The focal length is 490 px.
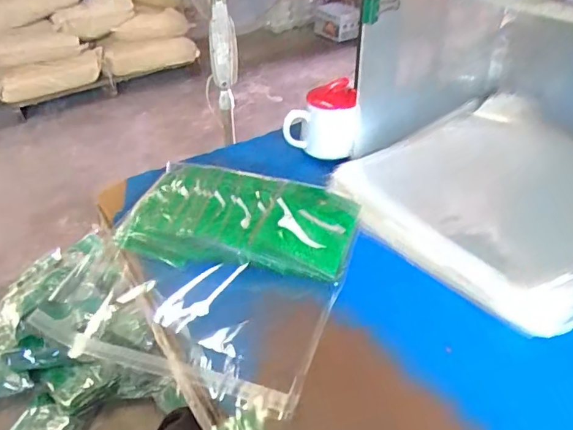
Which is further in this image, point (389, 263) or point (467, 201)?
point (467, 201)

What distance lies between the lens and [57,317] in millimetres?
1274

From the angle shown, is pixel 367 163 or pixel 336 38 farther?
pixel 336 38

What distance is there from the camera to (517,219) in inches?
35.92

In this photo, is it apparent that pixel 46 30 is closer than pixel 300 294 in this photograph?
No

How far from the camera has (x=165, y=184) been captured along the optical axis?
0.664 metres

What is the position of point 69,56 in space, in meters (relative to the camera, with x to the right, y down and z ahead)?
(-1.166, -0.852, 2.546)

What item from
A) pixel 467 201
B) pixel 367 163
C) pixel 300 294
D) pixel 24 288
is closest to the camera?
pixel 300 294

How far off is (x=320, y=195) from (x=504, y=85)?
38.0 centimetres

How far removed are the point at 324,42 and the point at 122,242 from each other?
2.468m

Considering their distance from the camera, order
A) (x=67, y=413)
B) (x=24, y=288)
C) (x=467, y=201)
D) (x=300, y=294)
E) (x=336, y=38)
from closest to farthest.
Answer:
(x=300, y=294) < (x=467, y=201) < (x=67, y=413) < (x=24, y=288) < (x=336, y=38)

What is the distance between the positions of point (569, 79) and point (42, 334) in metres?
1.284

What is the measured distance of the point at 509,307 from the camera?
0.524 m

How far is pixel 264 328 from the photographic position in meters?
0.534

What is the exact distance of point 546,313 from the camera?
51.4 cm

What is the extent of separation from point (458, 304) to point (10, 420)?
118.7cm

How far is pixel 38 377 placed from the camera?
127.6 cm

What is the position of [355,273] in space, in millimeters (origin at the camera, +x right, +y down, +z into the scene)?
(80, 68, 575)

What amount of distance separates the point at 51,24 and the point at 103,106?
490 mm

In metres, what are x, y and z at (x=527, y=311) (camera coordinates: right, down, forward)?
(0.248, 0.099, 0.518)

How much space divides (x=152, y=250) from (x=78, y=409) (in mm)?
836

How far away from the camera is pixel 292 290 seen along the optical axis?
1.841ft

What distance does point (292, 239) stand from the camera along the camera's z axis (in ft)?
1.923
